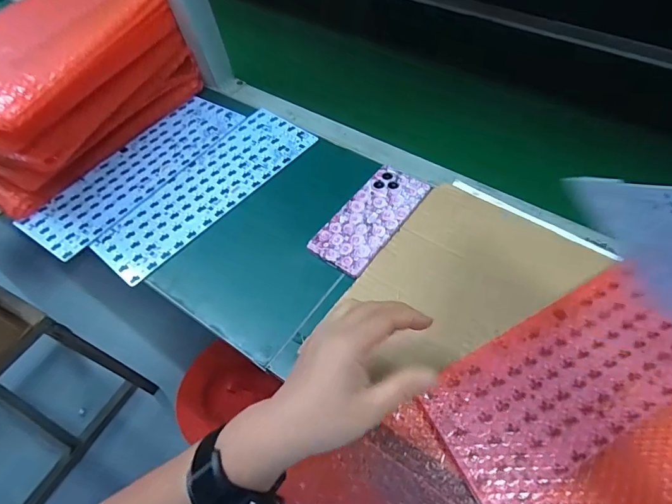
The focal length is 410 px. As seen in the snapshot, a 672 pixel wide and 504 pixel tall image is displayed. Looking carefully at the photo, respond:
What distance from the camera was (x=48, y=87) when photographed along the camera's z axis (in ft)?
1.591

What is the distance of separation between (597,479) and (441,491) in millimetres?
125

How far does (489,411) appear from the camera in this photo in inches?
13.68

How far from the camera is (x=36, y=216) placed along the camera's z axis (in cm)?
57.6

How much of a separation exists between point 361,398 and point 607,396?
0.742 feet

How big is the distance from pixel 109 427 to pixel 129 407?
57mm

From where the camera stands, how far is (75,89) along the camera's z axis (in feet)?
1.705

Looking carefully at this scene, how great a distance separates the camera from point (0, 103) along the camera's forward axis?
464 millimetres

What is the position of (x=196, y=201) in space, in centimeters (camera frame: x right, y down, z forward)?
(-18.0, -6.7, 56.3)

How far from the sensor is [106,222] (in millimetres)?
555

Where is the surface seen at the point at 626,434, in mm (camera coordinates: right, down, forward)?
(243, 153, 320)

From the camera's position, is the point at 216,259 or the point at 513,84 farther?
the point at 513,84

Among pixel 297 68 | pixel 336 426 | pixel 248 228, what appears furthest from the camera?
pixel 297 68

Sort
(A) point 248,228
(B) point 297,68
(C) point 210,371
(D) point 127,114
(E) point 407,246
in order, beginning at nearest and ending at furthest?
1. (E) point 407,246
2. (A) point 248,228
3. (D) point 127,114
4. (B) point 297,68
5. (C) point 210,371

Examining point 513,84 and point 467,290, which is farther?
point 513,84

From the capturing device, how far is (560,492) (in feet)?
1.002

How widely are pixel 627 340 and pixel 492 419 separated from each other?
156 mm

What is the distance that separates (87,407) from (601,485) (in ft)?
4.442

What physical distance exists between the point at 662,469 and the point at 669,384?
7.5cm

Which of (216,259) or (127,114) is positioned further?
(127,114)

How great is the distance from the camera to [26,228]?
569mm

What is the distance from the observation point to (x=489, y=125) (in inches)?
35.27

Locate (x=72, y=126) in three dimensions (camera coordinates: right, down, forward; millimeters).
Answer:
(-319, -153, 539)
